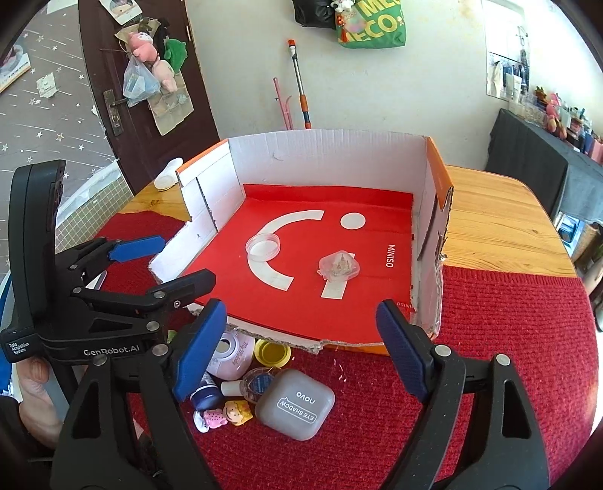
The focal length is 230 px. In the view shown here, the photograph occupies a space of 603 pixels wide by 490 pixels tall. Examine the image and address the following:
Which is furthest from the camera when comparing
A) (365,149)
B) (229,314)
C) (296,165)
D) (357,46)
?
(357,46)

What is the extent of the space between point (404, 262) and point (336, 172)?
0.487 ft

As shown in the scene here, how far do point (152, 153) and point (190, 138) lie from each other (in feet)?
1.056

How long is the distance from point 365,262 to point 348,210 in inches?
3.76

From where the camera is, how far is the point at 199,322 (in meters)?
0.090

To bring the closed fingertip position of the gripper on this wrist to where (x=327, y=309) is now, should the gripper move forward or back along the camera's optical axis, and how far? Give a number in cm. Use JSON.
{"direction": "forward", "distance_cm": 7.6}

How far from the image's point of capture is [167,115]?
1.061m

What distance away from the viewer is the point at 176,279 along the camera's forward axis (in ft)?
0.438

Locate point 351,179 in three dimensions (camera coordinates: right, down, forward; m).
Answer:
(0.069, -0.081, 0.300)

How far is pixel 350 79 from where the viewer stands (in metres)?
1.008

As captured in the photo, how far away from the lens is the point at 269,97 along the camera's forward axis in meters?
1.232

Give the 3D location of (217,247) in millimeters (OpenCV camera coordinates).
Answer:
(-109, 9, 297)

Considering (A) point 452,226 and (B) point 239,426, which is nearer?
(B) point 239,426

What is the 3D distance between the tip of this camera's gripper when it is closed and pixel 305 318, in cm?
8.0

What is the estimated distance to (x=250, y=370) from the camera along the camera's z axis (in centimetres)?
16.7

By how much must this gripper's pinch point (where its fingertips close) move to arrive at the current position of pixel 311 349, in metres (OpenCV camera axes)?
(0.006, 0.031, 0.004)

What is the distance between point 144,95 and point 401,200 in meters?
1.285

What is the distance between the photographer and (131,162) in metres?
0.947

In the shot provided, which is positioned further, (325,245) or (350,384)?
(325,245)

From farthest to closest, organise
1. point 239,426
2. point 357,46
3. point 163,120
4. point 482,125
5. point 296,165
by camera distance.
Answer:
point 163,120 → point 482,125 → point 357,46 → point 296,165 → point 239,426

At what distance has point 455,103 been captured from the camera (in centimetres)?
86.6

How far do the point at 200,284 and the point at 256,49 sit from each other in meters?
1.453

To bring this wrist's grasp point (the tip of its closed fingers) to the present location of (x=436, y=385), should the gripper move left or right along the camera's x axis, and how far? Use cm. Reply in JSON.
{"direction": "right", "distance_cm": 4.2}

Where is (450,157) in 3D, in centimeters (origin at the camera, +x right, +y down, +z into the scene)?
(89.6, -49.3, 110.0)

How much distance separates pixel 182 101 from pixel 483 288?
161.4cm

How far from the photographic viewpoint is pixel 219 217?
324 millimetres
